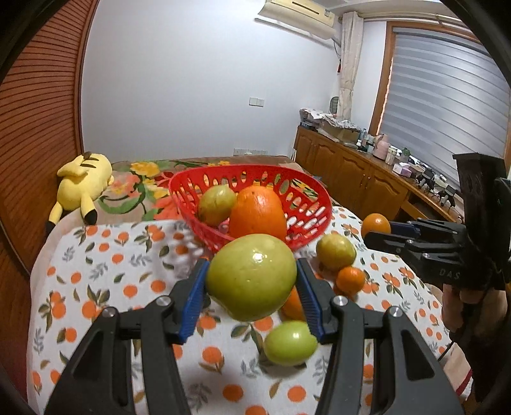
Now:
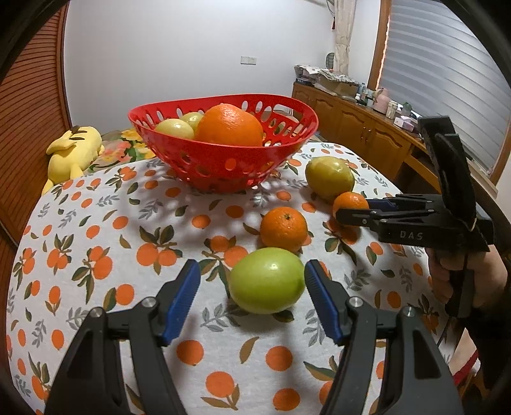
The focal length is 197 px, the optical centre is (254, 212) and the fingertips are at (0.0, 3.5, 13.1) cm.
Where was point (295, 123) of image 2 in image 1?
[310, 201]
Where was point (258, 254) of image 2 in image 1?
[284, 326]
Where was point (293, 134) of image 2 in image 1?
[309, 212]
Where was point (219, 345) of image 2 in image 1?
[254, 387]
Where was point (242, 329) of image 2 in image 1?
[270, 376]
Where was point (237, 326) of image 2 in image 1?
[267, 374]
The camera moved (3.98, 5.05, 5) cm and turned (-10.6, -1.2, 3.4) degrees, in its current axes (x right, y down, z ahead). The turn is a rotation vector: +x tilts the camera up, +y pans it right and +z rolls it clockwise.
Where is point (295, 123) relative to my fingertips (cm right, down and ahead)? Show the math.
In image 1: (310, 201)
Lens distortion: too large to triangulate
Depth by eye: about 27.7 cm
Right of the camera: about 6.3 cm
Down from the camera: about -13.6 cm
From the fingertips = (right, down, depth) - fingertips = (6.3, -13.6, 27.7) - (0.0, 3.5, 13.1) = (6.3, -17.1, 14.6) cm
If I closed now, would that point be between the fingertips? no
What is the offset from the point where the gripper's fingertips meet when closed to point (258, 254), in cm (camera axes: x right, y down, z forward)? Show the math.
In image 1: (284, 326)
Lens distortion: too large to triangulate
Depth by eye: about 13.8 cm
Right of the camera = (x - centre x) * depth / focal length = (258 - 254) * 13.8 / 197 = 0.3 cm
Down from the camera = (y - centre y) * depth / focal length = (254 - 212) * 13.8 / 197 = 2.9 cm
From the fingertips = (right, down, depth) - fingertips = (0.3, 2.9, 13.8) - (0.0, 3.5, 13.1) = (0.3, -0.6, 0.7) cm
If I closed now, would that point be between the fingertips? maybe
